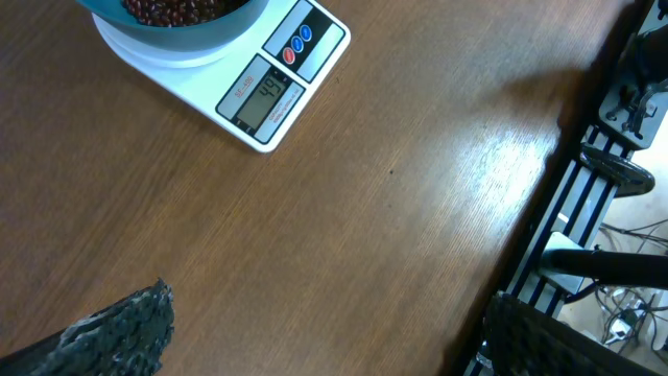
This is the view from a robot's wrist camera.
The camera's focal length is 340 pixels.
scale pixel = (273, 89)
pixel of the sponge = Not in frame.
